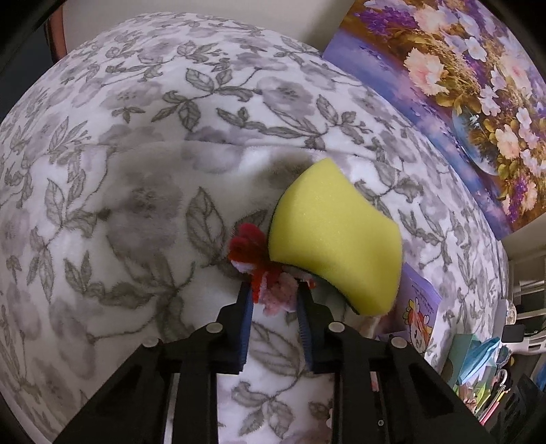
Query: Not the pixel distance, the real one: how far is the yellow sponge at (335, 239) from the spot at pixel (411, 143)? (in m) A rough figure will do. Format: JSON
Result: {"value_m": 0.25}
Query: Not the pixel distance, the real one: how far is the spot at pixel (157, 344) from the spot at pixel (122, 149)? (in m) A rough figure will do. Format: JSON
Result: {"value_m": 0.14}
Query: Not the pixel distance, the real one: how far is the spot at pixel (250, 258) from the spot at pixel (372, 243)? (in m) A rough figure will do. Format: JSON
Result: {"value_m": 0.07}
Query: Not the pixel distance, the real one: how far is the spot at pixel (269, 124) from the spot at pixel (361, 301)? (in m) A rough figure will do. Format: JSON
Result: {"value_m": 0.16}
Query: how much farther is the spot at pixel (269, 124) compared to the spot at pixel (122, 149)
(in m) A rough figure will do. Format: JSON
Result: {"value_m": 0.05}
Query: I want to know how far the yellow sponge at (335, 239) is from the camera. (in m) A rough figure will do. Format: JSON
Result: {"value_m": 0.11}
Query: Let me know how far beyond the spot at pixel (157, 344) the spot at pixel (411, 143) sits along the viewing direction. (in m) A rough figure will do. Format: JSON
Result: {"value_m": 0.17}
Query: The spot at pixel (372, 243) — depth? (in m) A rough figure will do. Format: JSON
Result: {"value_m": 0.12}
